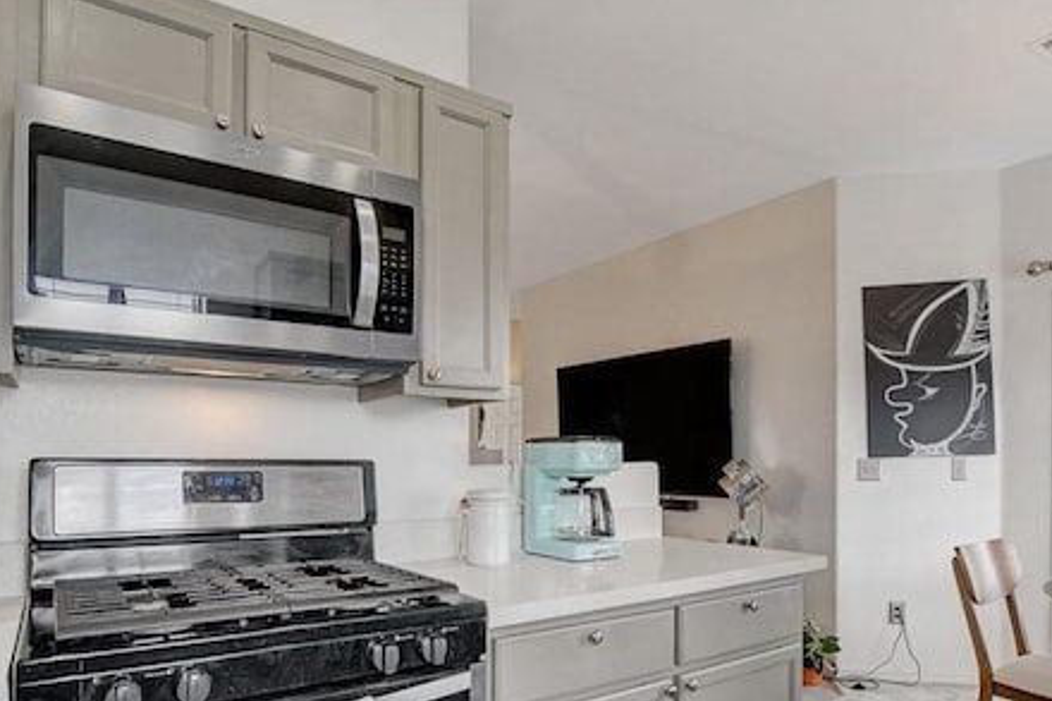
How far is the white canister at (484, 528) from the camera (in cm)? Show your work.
Opposite edges: (487, 489), (487, 567)
Physical size ≈ 22.3 cm
Apparent size = 567 - 489 = 78 px
Focal length ≈ 720 px
Depth = focal length × physical size / apparent size = 720 × 22.3 / 78 = 205.8 cm
